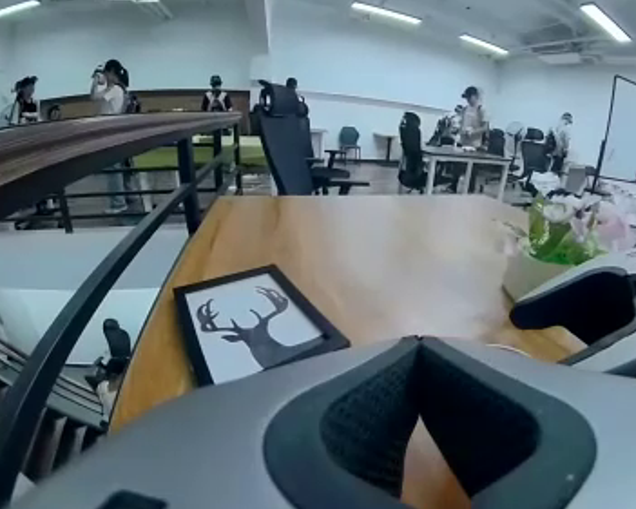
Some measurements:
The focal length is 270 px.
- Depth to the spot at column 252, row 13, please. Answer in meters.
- Roughly 2.556 meters from the viewpoint.
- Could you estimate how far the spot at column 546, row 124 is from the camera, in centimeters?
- It's roughly 378.9 centimeters from the lens.
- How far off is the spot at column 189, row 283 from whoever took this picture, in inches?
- 17.2 inches or so.
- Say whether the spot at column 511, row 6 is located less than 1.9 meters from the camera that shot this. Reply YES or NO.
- NO
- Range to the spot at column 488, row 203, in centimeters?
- 83.8 centimeters.
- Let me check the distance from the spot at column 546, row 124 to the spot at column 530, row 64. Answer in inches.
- Roughly 63.8 inches.
